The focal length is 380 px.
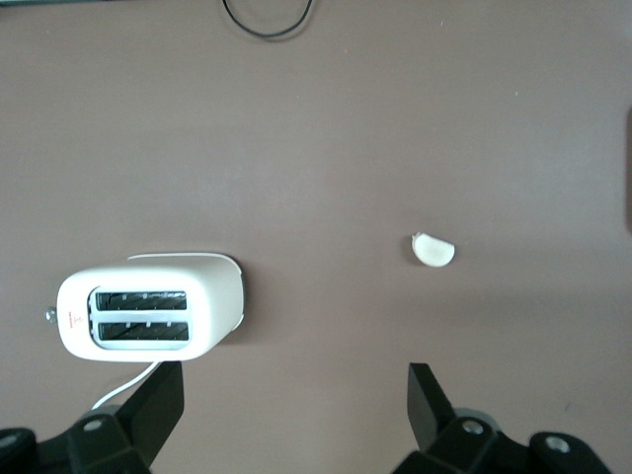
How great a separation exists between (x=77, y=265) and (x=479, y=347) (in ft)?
2.322

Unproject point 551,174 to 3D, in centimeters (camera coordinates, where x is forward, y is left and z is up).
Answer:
(59.4, -36.4, 10.5)

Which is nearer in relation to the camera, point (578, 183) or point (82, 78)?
point (578, 183)

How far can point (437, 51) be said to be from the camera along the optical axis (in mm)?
596

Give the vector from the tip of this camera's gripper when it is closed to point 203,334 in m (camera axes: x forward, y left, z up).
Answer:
(0.341, 0.142, -0.061)

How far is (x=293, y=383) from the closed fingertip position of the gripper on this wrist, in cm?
52.7

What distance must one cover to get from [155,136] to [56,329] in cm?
39.4

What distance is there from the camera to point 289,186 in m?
0.633

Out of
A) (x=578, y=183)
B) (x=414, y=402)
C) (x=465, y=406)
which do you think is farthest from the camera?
(x=465, y=406)

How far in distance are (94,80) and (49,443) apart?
711mm

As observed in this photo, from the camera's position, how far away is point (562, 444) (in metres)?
0.094

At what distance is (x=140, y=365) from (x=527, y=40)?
0.837 metres

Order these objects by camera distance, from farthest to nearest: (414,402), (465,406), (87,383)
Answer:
(87,383)
(465,406)
(414,402)

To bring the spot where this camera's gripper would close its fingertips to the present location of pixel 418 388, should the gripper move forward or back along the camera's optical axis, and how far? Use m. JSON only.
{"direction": "back", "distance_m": 0.030}

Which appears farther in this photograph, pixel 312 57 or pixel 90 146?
pixel 90 146

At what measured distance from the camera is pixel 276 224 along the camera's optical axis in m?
0.640

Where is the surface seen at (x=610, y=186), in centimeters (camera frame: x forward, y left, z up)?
(58.8, -45.2, 8.5)

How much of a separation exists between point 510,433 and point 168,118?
77.6 centimetres

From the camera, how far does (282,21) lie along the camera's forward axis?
61.5 centimetres

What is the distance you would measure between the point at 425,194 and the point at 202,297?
37.3 centimetres

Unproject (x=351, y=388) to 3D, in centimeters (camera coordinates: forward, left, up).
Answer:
(64.8, -5.4, -25.0)

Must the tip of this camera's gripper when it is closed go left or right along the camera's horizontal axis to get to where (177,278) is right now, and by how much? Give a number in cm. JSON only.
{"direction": "left", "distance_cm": 17.9}

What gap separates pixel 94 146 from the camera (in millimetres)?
659

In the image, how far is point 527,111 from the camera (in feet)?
1.937

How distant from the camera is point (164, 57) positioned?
0.636m

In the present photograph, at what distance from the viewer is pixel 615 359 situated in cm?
60.6

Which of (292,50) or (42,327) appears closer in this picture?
(292,50)
